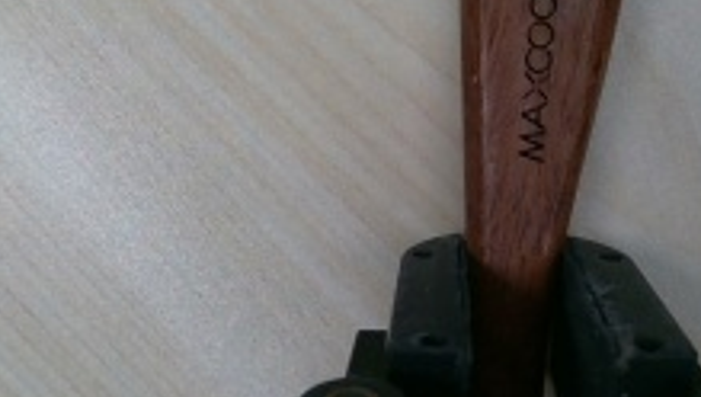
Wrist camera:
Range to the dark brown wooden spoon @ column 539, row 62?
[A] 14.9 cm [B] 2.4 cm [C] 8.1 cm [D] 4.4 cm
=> C
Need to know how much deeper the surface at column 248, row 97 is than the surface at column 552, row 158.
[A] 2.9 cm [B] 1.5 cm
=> A
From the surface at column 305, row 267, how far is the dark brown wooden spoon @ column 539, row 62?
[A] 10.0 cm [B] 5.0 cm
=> B
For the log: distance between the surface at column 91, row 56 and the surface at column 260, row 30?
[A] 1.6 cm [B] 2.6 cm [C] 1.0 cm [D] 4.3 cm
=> B
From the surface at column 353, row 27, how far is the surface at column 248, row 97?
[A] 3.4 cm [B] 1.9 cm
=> B
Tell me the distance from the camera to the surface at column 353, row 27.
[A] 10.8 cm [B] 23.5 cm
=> A
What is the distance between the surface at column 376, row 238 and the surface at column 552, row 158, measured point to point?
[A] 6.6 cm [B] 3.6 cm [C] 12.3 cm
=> B
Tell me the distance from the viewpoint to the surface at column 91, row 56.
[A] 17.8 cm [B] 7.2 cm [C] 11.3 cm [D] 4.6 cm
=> C
